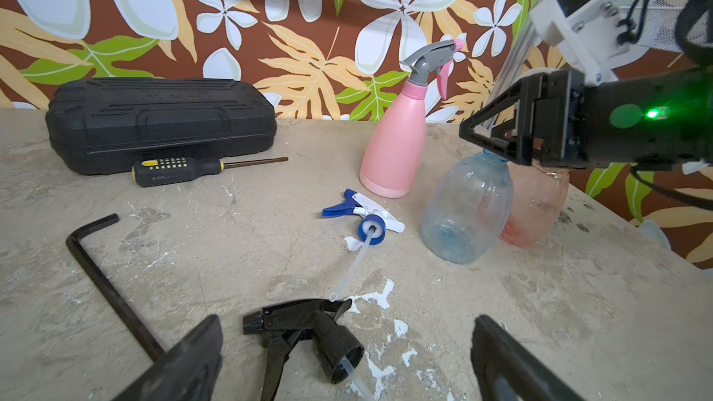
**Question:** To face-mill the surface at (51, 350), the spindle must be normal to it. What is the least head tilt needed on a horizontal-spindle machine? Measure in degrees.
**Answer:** 90 deg

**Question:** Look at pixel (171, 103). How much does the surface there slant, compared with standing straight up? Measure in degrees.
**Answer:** 87 deg

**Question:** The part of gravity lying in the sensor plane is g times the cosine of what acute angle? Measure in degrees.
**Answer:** 37 deg

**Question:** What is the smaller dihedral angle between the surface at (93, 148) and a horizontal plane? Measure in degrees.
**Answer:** 86 deg

